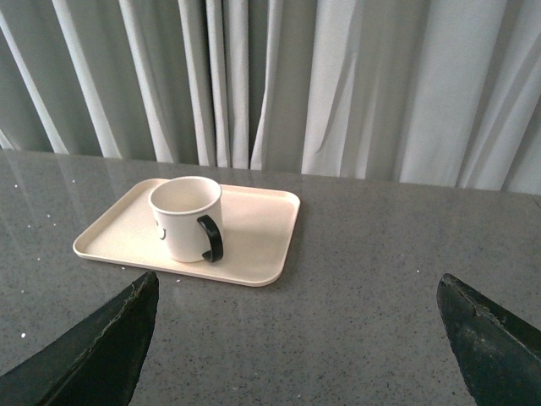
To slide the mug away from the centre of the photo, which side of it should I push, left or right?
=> right
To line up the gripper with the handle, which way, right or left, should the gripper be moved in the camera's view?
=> left
